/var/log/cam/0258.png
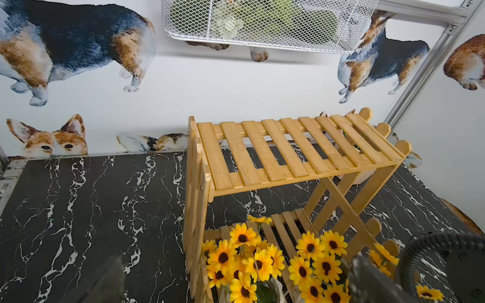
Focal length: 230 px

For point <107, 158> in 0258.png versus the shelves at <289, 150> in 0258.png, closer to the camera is the shelves at <289, 150> in 0258.png.
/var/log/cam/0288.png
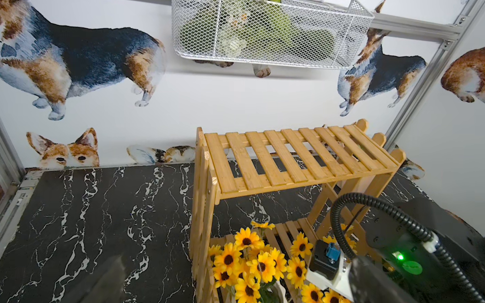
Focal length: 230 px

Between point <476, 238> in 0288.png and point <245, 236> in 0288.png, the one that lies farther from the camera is point <245, 236> in 0288.png.
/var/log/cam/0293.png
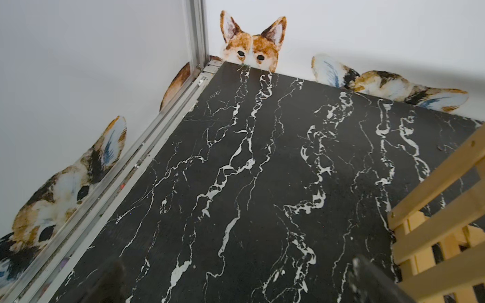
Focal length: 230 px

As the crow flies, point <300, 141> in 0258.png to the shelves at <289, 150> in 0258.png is 28 millimetres.
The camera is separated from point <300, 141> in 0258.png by 302 millimetres.
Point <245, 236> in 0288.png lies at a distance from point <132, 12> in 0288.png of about 448 millimetres.
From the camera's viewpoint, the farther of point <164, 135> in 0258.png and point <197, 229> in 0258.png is point <164, 135> in 0258.png.
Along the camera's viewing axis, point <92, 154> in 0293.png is 334 millimetres out.
